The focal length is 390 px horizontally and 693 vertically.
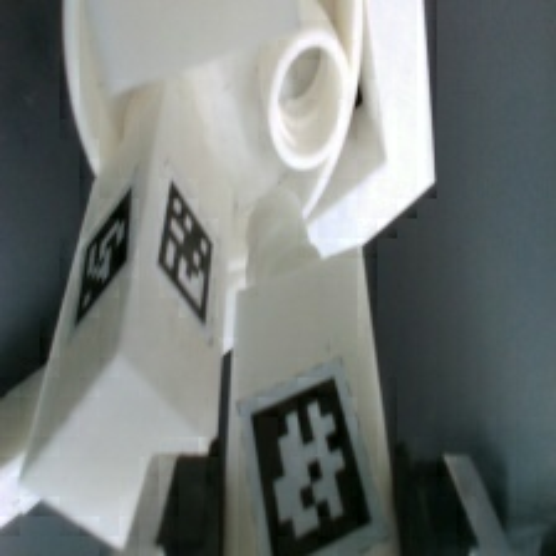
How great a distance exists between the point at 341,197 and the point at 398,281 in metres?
0.088

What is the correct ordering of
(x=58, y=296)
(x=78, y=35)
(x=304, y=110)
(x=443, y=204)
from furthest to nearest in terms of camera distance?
(x=443, y=204) → (x=58, y=296) → (x=304, y=110) → (x=78, y=35)

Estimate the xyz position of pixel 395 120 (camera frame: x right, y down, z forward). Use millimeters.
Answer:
(46, -35, 160)

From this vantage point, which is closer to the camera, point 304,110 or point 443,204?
point 304,110

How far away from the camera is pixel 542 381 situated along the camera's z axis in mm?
320

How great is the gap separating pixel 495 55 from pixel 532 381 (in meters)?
0.190

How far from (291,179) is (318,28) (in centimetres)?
4.4

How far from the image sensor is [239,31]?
0.232 ft

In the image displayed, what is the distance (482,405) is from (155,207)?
286 millimetres

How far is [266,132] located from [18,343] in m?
0.139

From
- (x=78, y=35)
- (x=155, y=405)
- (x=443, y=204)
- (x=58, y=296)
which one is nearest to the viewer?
(x=155, y=405)

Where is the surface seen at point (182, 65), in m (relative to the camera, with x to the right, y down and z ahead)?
(-0.018, -0.021, 0.071)

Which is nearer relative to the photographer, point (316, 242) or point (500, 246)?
point (316, 242)

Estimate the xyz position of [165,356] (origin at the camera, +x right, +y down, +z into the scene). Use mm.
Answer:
(-32, 13, 108)

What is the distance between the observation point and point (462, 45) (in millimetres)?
189

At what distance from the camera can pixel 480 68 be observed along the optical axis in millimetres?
196

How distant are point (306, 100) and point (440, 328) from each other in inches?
5.89

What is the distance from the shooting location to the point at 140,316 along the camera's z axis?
0.340ft

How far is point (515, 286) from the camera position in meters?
0.266

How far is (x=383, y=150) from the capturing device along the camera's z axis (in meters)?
0.168

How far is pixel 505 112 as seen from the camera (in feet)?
0.689

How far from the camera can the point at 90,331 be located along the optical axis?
106 millimetres
